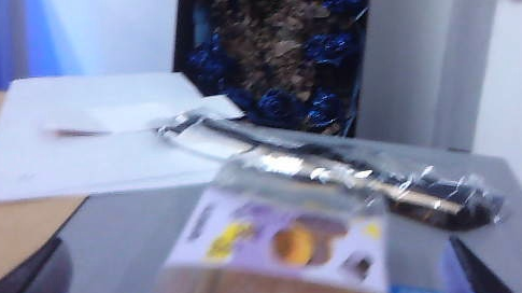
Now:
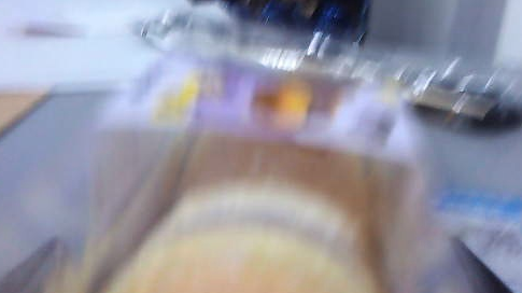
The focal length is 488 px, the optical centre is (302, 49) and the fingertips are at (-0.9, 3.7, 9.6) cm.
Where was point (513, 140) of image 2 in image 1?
[483, 234]
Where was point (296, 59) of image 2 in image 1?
[300, 165]
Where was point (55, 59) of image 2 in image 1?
[86, 162]
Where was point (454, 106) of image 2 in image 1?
[432, 203]
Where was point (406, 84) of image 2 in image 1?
[391, 185]
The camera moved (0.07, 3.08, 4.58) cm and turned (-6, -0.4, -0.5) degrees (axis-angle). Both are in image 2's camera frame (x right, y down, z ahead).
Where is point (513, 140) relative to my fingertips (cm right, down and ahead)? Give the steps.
Same point in image 1: (483, 234)
Lens distortion: small
Without the rotation = (483, 234) rotated by (6, 0.4, 0.5) degrees = (479, 179)
Shift in y = 179 - 140 = 39 px
Pixels from centre = 179 - 49 = 130 px
Depth = (focal length * move down - pixels from centre * move ahead) / shift = (488 * 3.08 - 130 * 4.58) / 39 = (1503.04 - 595.4) / 39 = 907.64 / 39 = 23.3 cm
Right of the camera = (x - centre x) * depth / focal length = (513 - 302) * 23.3 / 488 = 10.1 cm
Down from the camera = (y - centre y) * depth / focal length = (140 - 49) * 23.3 / 488 = 4.3 cm
Offset = (right, down, depth) - fingertips = (10.1, 4.3, 23.3) - (-0.9, 3.7, 9.6) = (11.0, 0.6, 13.7) cm
Between the fingers? no
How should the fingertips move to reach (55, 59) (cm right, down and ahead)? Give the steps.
Same point in image 1: (86, 162)
Lens distortion: small
Without the rotation = (86, 162) rotated by (6, 0.4, 0.5) degrees = (93, 107)
Shift in y = 107 - 59 = 48 px
Pixels from centre = 107 - 49 = 58 px
Depth = (focal length * move down - pixels from centre * move ahead) / shift = (488 * 3.08 - 58 * 4.58) / 48 = (1503.04 - 265.64) / 48 = 1237.4 / 48 = 25.8 cm
Right of the camera: about -12.9 cm
Down from the camera: about 0.6 cm
Offset = (right, down, depth) - fingertips = (-12.9, 0.6, 25.8) - (-0.9, 3.7, 9.6) = (-12.0, -3.1, 16.2) cm
Between the fingers? no
